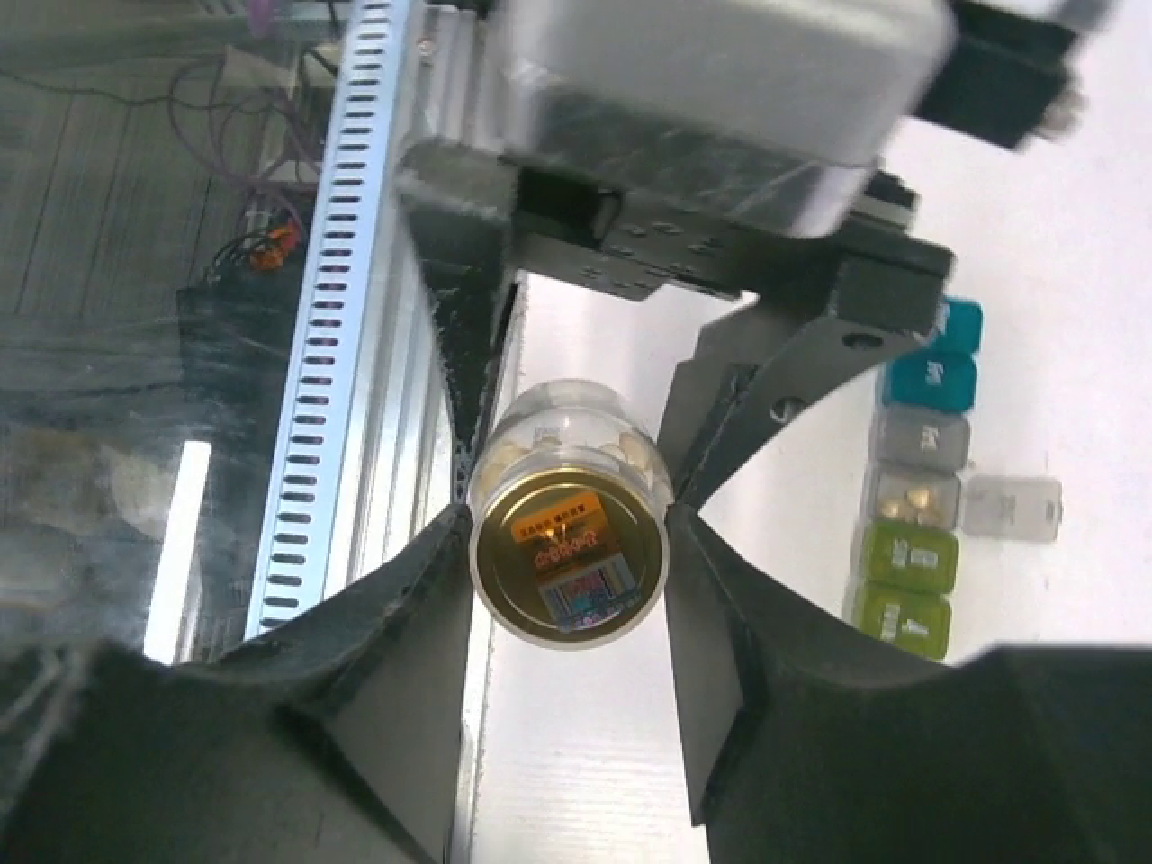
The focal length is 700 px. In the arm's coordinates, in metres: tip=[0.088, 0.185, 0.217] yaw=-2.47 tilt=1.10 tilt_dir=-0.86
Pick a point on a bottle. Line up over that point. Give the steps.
Bottle: pixel (569, 494)
Spot straight below the gripper: (571, 520)
Error right in the image ≈ 0.000 m
Error up in the image ≈ 0.004 m
Image right, in the arm's axes = (cos(yaw), sin(yaw)) = (cos(-2.47), sin(-2.47)) = (-0.783, -0.622)
Image up, in the arm's axes = (-sin(yaw), cos(yaw)) = (0.622, -0.783)
Move = error right * image right + error up * image up = 0.000 * (-0.783, -0.622) + 0.004 * (0.622, -0.783) = (0.002, -0.003) m
Goal = tip + move = (0.088, 0.185) + (0.002, -0.003) = (0.090, 0.182) m
Length of the move = sqrt(0.002^2 + (-0.003)^2) = 0.004 m
Already lined up (within 0.02 m)? 0.004 < 0.02, so yes
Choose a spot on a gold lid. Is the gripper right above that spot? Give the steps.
Gold lid: pixel (569, 567)
Spot straight below the gripper: (571, 520)
Error right in the image ≈ 0.000 m
Error up in the image ≈ -0.010 m
Image right, in the arm's axes = (cos(yaw), sin(yaw)) = (cos(-2.47), sin(-2.47)) = (-0.783, -0.622)
Image up, in the arm's axes = (-sin(yaw), cos(yaw)) = (0.622, -0.783)
Move = error right * image right + error up * image up = 0.000 * (-0.783, -0.622) + (-0.010) * (0.622, -0.783) = (-0.006, 0.008) m
Goal = tip + move = (0.088, 0.185) + (-0.006, 0.008) = (0.082, 0.193) m
Length of the move = sqrt((-0.006)^2 + 0.008^2) = 0.010 m
Lined up (within 0.02 m)? 0.010 < 0.02, so yes
